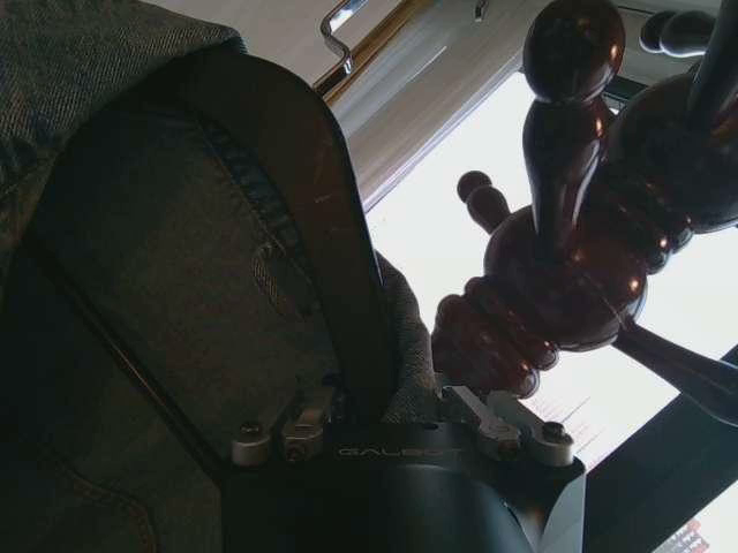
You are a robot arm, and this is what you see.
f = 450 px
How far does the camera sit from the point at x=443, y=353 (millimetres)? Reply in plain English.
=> 260 millimeters, roughly.
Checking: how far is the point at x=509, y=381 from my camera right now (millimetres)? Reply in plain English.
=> I'd estimate 241 millimeters.
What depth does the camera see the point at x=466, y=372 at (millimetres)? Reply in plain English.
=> That's 247 millimeters.
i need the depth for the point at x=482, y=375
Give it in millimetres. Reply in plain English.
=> I'd say 243 millimeters.
